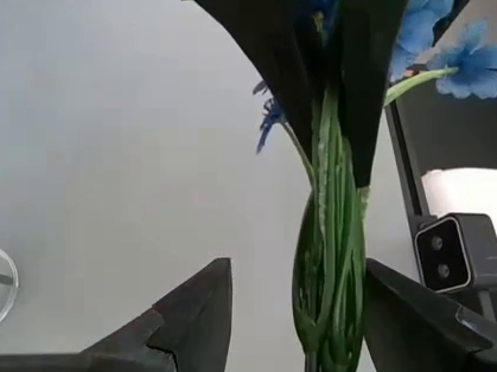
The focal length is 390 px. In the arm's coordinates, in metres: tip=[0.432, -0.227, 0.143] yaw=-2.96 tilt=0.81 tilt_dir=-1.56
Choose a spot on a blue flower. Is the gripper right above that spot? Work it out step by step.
Blue flower: at (477, 81)
Going straight down, the gripper lands at: (294, 278)
Offset right in the image ≈ 0.086 m
Offset up in the image ≈ 0.093 m
Image right, in the arm's axes = (cos(yaw), sin(yaw)) = (cos(-2.96), sin(-2.96)) = (-0.984, -0.181)
Image up, in the arm's axes = (-sin(yaw), cos(yaw)) = (0.181, -0.984)
Move = offset right × image right + offset up × image up = 0.086 × (-0.984, -0.181) + 0.093 × (0.181, -0.984) = (-0.068, -0.107) m
Target = tip + move = (0.432, -0.227) + (-0.068, -0.107) = (0.364, -0.334) m
Distance to move = √((-0.068)² + (-0.107)²) = 0.127 m
Lined up (within 0.02 m)? 0.127 ≥ 0.02, so no
